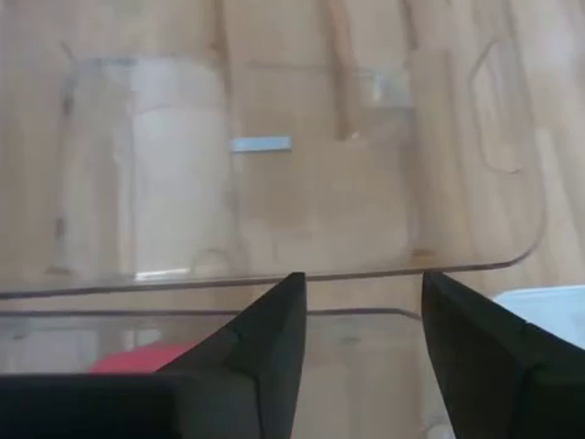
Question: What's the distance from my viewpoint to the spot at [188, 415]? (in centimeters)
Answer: It's about 3.7 cm away.

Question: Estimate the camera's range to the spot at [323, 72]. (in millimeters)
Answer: Maybe 297 mm.

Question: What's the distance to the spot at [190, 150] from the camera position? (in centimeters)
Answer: Estimated at 27.1 cm.

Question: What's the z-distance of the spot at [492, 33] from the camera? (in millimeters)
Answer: I'd say 329 mm.

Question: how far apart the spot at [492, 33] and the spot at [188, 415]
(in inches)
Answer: ~15.1 in

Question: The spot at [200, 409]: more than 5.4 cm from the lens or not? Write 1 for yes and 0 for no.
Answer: 0

